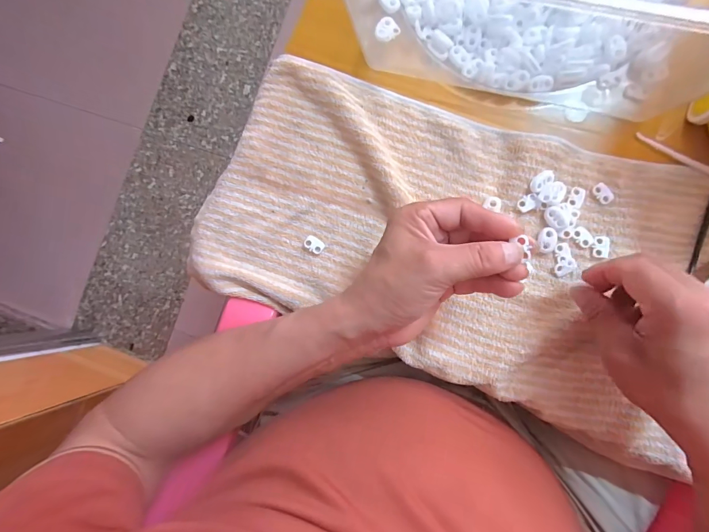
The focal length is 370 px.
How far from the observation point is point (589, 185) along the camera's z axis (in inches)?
12.75

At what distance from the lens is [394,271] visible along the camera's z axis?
242 millimetres

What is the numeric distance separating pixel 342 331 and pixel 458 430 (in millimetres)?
123

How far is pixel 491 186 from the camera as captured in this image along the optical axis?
33.5cm

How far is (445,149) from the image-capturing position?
0.340 m

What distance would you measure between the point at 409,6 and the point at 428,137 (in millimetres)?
122

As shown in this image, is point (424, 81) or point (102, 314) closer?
point (424, 81)

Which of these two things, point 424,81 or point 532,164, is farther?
point 424,81

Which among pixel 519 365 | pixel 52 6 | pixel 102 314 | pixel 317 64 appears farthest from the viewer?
pixel 52 6

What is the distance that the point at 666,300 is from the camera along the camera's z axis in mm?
222

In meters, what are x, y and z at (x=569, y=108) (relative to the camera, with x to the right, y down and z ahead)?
(0.190, -0.140, 0.330)

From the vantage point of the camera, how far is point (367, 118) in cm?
34.5

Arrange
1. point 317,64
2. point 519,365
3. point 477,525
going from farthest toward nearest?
point 317,64 → point 519,365 → point 477,525

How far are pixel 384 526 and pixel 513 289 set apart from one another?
0.170 meters

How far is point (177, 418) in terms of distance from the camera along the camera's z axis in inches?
11.08

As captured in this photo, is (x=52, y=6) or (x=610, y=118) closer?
(x=610, y=118)

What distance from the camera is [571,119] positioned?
1.102 feet

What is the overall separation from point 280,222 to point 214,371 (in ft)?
0.468

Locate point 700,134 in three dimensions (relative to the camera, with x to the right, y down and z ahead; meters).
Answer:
(0.297, -0.113, 0.321)

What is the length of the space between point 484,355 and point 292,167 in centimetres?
24.4

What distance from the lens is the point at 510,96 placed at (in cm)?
33.4

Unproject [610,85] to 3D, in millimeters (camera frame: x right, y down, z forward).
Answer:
(219, -154, 319)

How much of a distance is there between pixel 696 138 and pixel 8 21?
5.338 ft
